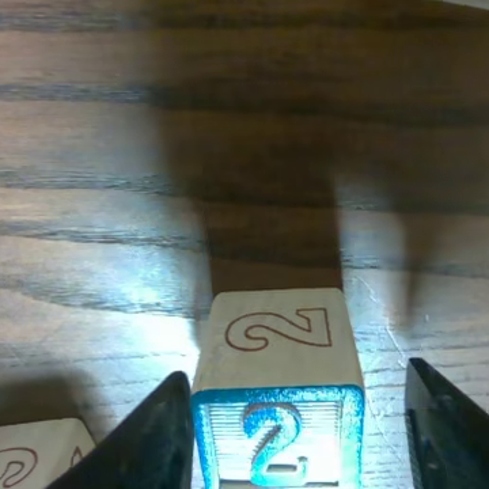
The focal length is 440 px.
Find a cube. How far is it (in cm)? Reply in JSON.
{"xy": [277, 400], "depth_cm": 7.7}
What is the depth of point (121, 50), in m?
0.077
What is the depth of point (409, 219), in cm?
9.2
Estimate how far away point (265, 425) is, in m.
0.080
